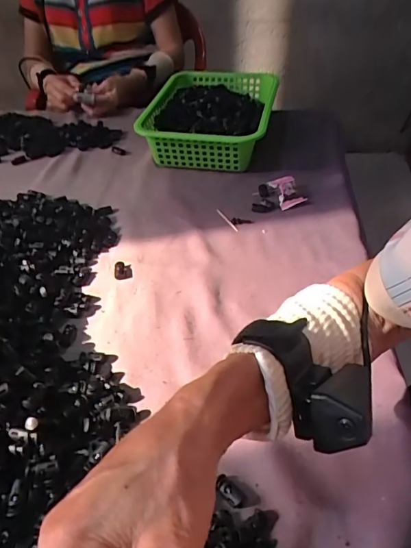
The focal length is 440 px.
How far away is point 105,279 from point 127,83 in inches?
21.83

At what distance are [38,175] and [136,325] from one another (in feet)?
1.354

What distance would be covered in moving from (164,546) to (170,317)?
1.173 feet

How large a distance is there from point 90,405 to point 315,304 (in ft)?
0.795

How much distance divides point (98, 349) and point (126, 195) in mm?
311

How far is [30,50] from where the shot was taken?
1.185 metres

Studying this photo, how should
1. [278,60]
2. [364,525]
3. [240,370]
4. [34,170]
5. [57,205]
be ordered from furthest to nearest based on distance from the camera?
[278,60]
[34,170]
[57,205]
[364,525]
[240,370]

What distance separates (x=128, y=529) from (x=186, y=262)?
43.5cm

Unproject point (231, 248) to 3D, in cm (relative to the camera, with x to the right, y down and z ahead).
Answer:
(3.6, -3.6, 60.8)

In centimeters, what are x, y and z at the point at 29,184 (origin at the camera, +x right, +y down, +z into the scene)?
(-30.0, -15.3, 74.4)

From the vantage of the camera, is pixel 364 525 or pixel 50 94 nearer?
pixel 364 525

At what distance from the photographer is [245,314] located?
518mm

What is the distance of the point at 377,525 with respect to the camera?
1.126 feet

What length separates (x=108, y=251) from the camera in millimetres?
608

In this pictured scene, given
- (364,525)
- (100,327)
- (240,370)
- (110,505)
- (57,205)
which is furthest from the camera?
(57,205)

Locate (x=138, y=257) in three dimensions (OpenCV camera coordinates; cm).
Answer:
(-9.2, -2.2, 59.7)

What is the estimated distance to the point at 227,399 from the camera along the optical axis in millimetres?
221

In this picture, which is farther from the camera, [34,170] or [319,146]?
[319,146]

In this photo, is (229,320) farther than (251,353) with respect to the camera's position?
Yes

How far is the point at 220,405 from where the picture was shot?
21.5 centimetres

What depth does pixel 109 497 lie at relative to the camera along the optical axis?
0.573ft

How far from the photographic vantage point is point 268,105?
78.9 centimetres

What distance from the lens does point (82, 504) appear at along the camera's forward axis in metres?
0.174
